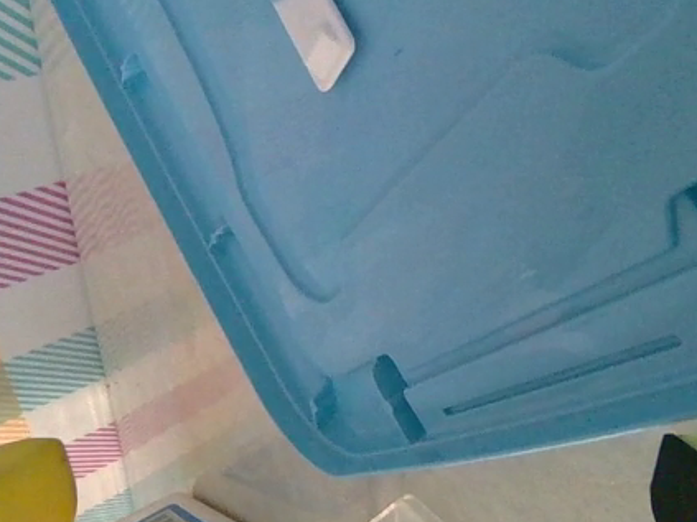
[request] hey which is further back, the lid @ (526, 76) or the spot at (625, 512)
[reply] It would be the spot at (625, 512).
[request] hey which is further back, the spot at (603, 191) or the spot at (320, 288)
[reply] It would be the spot at (320, 288).
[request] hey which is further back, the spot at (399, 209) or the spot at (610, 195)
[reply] It would be the spot at (399, 209).
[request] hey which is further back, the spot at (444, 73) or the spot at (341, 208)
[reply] It would be the spot at (341, 208).
